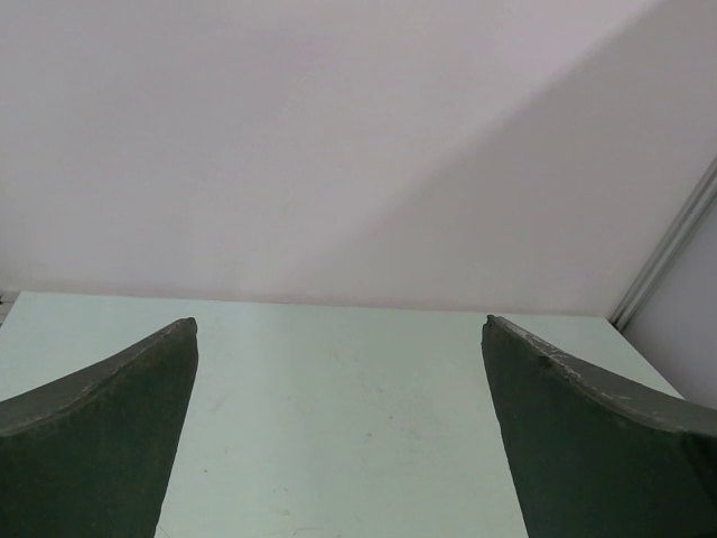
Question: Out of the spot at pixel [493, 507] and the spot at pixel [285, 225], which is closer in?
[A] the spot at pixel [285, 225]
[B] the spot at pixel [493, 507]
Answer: B

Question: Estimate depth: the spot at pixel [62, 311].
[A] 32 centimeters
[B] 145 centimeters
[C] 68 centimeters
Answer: C

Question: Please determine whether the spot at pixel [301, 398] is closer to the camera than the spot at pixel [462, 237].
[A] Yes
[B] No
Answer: A

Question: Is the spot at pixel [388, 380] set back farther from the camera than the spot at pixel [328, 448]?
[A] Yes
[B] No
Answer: A

